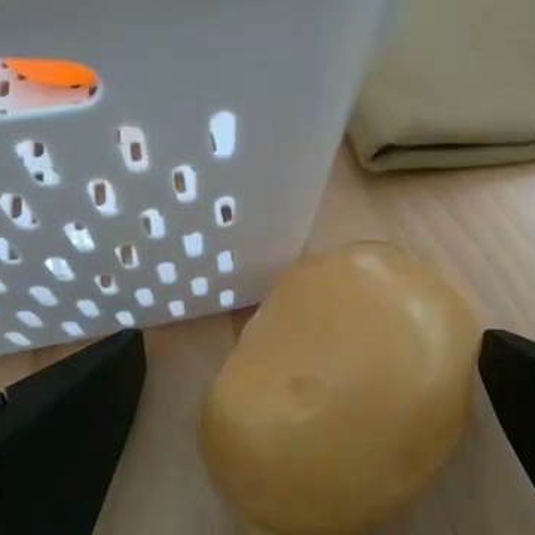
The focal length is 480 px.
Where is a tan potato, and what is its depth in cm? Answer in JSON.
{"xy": [335, 409], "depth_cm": 8.6}
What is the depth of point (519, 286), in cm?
13.1
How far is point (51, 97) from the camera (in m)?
0.15
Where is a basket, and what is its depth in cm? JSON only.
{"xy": [31, 214], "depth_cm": 7.6}
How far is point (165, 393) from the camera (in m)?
0.11
